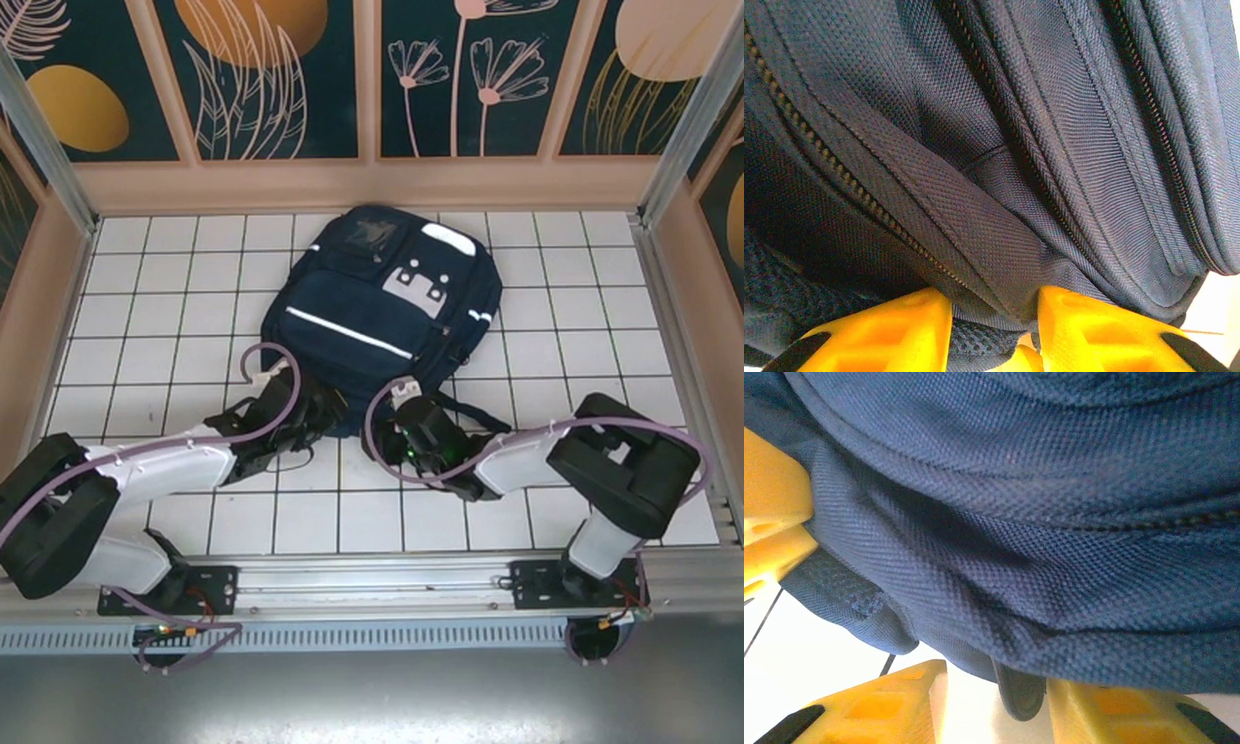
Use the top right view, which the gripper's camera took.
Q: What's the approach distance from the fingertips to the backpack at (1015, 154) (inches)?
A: 0.6 in
